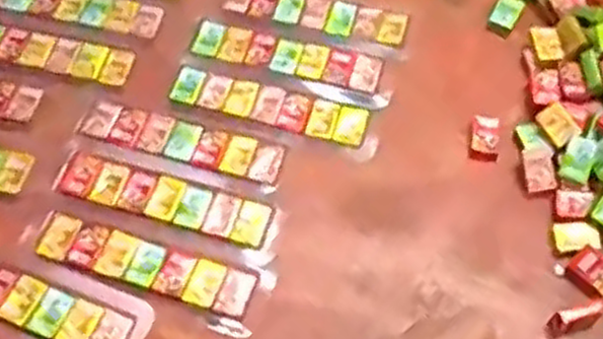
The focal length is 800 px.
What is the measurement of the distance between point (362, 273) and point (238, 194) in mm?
83

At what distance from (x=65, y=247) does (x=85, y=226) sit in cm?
1.6

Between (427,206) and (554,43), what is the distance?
5.43 inches

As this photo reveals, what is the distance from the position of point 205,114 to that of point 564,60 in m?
0.223

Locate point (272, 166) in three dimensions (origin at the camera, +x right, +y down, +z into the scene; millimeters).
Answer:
(-17, -1, 463)

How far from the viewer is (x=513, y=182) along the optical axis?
46.6 centimetres

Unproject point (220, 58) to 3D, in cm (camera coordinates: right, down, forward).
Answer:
(-5.0, -6.9, 50.3)

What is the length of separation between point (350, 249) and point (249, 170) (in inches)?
2.94

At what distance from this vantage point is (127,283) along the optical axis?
429 mm

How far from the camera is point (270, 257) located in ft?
1.440

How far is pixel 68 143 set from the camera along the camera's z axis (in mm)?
472

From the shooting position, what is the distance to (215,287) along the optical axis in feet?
1.407

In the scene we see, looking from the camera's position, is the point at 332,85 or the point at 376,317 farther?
the point at 332,85

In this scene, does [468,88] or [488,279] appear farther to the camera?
[468,88]

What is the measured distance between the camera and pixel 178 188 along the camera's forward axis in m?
0.458

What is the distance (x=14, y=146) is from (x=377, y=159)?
0.212 metres

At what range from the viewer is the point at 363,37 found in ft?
1.672

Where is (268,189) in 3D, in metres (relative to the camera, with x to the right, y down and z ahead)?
(-0.019, 0.011, 0.456)

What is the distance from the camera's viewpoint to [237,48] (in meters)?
0.505

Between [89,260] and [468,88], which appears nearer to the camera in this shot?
[89,260]

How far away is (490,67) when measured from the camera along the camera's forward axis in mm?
506
